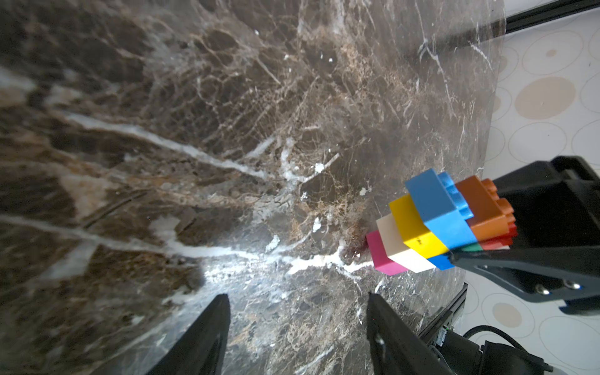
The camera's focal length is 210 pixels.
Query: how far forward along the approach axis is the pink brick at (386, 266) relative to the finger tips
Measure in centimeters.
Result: Roughly 7.2 cm ahead of the tips.
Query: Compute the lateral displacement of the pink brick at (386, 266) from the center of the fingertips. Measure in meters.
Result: It's 0.078 m to the right.
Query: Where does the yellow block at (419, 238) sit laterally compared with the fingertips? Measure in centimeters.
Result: From here, 8.8 cm to the right.
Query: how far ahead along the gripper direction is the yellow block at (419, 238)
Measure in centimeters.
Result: Roughly 5.6 cm.
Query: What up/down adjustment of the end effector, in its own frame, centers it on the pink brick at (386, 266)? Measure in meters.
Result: Shift 0.052 m down.
